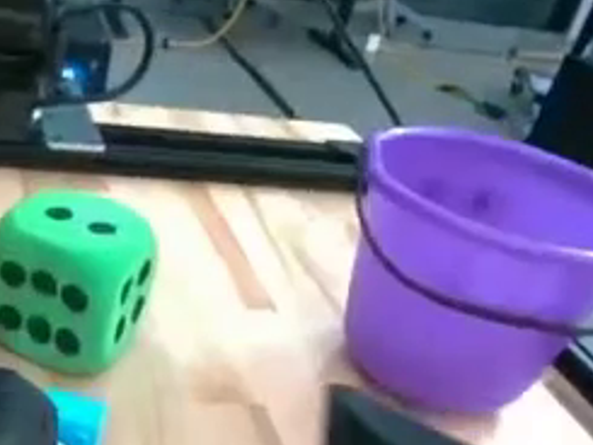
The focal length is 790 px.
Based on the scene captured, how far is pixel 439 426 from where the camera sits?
48.6cm

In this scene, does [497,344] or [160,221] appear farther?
[160,221]

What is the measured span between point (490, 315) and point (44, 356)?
9.38 inches

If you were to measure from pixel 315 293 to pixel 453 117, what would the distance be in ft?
10.662

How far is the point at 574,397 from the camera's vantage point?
55.6cm

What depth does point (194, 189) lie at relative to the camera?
69.4 cm

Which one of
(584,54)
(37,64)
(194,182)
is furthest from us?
(584,54)

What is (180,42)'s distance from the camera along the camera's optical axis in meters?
3.725

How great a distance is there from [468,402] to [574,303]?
0.086 m

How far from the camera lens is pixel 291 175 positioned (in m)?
0.754

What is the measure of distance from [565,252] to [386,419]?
341 mm

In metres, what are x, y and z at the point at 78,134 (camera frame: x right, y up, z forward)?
(-0.188, 0.078, 0.672)

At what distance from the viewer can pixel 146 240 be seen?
0.438 m

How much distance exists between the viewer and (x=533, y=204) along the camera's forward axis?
0.544 metres

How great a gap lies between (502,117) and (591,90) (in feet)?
1.976

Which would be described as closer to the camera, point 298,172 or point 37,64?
point 37,64

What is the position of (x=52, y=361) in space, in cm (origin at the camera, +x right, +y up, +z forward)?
(-13.6, -7.7, 42.3)

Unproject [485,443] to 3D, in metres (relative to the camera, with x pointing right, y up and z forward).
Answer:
(0.107, -0.129, 0.485)

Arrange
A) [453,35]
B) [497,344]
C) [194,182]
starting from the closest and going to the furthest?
[497,344] < [194,182] < [453,35]

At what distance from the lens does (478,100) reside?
4.077m

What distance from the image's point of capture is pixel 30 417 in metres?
0.199

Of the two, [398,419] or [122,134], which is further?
[122,134]

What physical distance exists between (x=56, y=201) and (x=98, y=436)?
0.479ft
